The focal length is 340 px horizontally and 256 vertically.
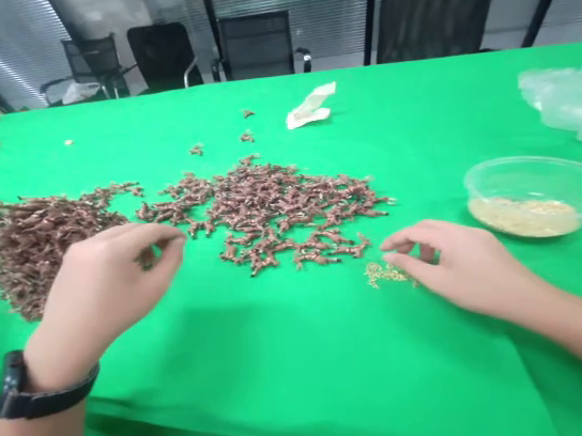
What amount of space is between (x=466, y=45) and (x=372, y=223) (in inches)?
63.67

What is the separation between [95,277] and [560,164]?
481 mm

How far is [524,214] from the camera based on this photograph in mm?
417

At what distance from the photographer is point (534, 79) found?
0.565 m

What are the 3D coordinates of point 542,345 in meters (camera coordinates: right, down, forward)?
(0.201, 0.138, 0.291)

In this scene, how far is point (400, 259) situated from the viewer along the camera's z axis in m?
0.339

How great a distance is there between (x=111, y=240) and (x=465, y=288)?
276 millimetres

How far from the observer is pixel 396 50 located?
1.498 meters

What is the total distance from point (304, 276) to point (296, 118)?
518 millimetres

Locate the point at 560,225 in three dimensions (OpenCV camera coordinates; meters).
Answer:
(0.289, 0.012, 0.396)

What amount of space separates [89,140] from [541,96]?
36.18 inches

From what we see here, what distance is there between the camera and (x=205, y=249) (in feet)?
1.382

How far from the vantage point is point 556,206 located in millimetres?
432

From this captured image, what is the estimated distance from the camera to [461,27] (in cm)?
148.0

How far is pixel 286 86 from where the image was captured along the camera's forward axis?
949 mm

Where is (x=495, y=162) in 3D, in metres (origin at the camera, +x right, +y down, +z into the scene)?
(0.227, -0.083, 0.405)

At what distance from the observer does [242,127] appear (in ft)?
2.484
